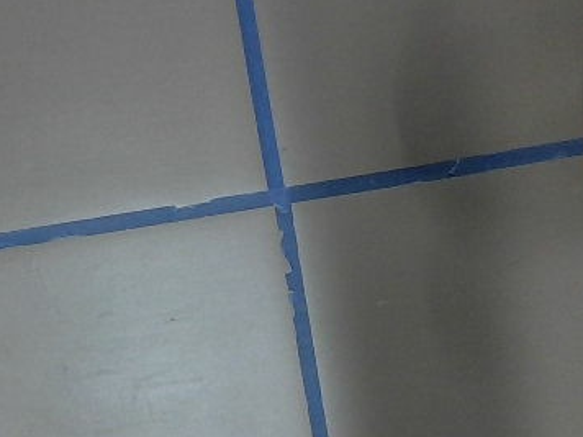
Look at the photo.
How far are the point at (51, 388) and the point at (315, 347) from each other?
a) 0.17 m b) 0.33 m c) 1.30 m d) 0.66 m
a)
Tell me the distance from the viewpoint to the point at (100, 20).
a) 0.12 m b) 0.44 m c) 0.23 m
b)
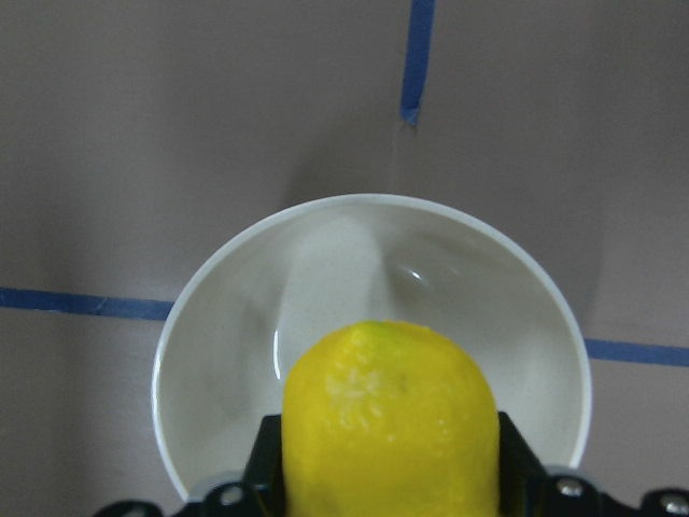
How far are the point at (656, 201) and the point at (300, 141) from each other?
a) 0.16 m b) 0.25 m
a)
Tell me the distance from the viewpoint to the point at (300, 141).
a) 0.31 m b) 0.44 m c) 0.15 m d) 0.22 m
d)
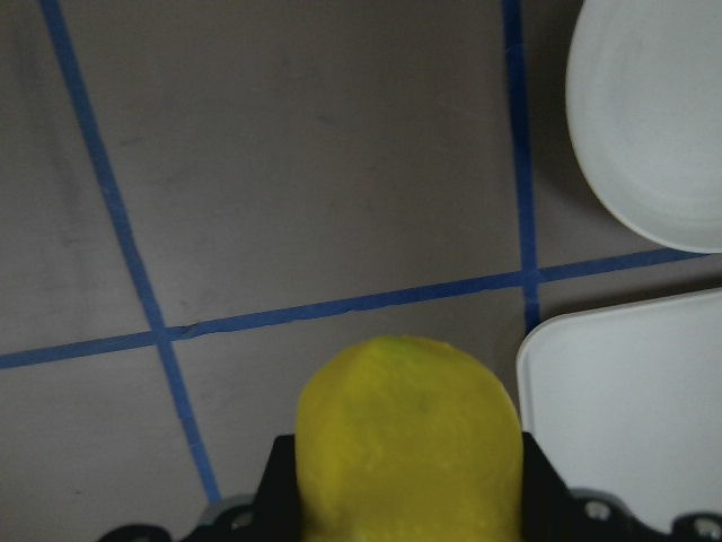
How far are the point at (72, 342) and the point at (78, 244) from each other?
a) 0.07 m b) 0.02 m c) 0.12 m d) 0.04 m
a)
Tell me the distance from the viewpoint to the point at (78, 244).
a) 0.31 m b) 0.20 m
a)
